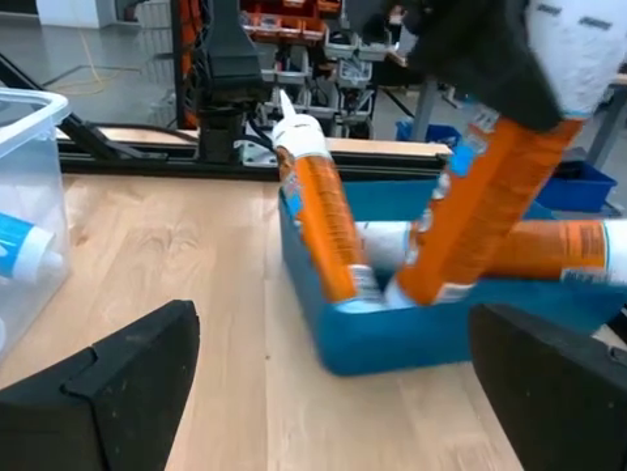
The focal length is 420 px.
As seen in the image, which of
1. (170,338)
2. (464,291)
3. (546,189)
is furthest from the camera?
(546,189)

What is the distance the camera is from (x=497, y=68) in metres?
0.20

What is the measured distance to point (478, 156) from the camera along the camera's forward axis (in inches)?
9.01

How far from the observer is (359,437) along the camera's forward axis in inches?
10.12

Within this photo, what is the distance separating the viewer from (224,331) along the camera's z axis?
32.0 cm

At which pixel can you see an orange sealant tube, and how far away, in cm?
(486, 196), 23.0 cm

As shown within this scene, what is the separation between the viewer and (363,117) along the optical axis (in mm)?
2184

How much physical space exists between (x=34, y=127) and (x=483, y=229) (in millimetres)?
279

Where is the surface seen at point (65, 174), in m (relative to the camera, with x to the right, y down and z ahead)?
(-0.314, -0.077, 0.516)

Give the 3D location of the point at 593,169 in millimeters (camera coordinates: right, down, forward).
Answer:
(1642, -387, 2545)

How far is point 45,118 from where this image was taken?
266mm

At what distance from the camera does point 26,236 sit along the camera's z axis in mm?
288

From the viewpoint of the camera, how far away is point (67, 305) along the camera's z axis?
12.80 inches

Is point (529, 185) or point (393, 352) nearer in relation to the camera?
point (529, 185)

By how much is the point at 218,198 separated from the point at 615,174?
11.084 feet

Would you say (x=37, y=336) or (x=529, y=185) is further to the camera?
(x=37, y=336)

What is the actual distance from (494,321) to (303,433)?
198 mm

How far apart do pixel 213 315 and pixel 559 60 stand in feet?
0.91
